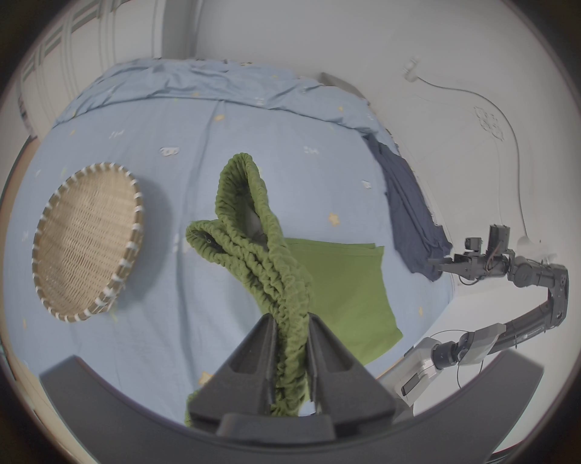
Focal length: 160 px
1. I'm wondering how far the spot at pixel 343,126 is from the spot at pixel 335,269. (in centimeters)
around 67.1 centimeters
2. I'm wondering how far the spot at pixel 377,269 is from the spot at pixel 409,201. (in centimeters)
around 45.0 centimeters
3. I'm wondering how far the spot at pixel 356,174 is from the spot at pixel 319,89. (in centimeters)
around 49.5 centimeters
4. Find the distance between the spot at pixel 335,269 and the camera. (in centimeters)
around 31.6 centimeters
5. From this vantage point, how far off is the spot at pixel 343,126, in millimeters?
around 627 millimeters
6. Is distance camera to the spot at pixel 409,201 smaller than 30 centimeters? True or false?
false
